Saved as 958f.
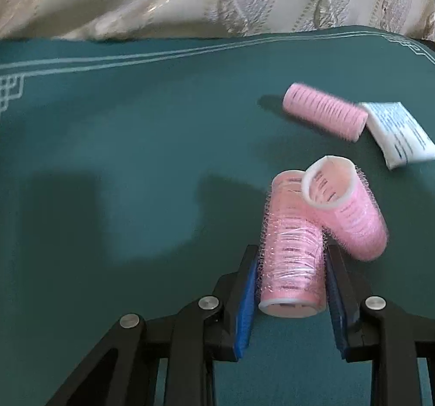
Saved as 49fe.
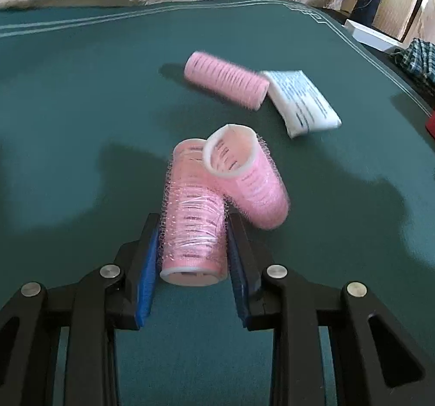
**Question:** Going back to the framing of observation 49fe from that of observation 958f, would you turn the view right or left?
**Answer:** right

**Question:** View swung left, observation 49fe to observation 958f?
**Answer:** yes

